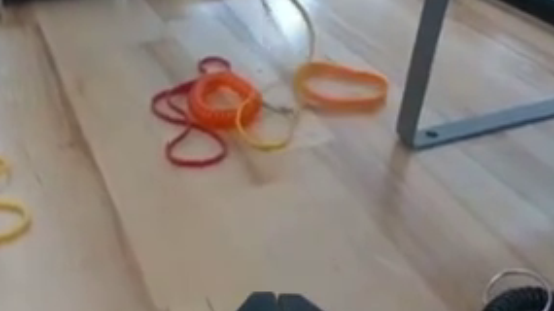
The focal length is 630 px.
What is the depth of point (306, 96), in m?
0.40
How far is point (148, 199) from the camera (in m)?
0.31
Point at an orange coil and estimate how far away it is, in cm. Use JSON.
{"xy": [212, 117], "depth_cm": 37.0}
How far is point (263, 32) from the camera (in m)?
0.49
